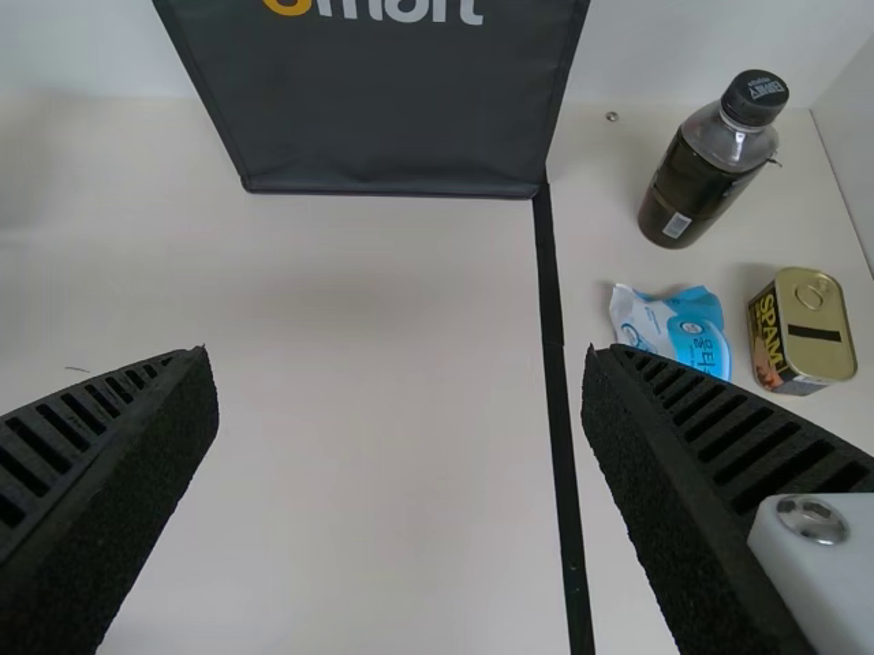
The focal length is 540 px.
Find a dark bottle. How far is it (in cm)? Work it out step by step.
Location: (703, 164)
Edge pixels: (641, 230), (785, 85)
Apparent size = √((785 − 641)² + (230 − 85)²) = 204 px
Physical size ≈ 16.7 cm
Depth = focal length × physical size ÷ apparent size = 540 × 16.7 ÷ 204 = 44.2 cm
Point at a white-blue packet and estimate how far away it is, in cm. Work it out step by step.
Location: (675, 328)
Edge pixels: (610, 297), (726, 337)
Apparent size = √((726 − 610)² + (337 − 297)²) = 123 px
Physical size ≈ 9.7 cm
Depth = focal length × physical size ÷ apparent size = 540 × 9.7 ÷ 123 = 42.6 cm
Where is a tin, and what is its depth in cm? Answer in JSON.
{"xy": [802, 333], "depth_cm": 42.7}
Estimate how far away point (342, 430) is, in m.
0.436
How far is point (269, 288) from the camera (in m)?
0.490
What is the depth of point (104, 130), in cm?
56.6
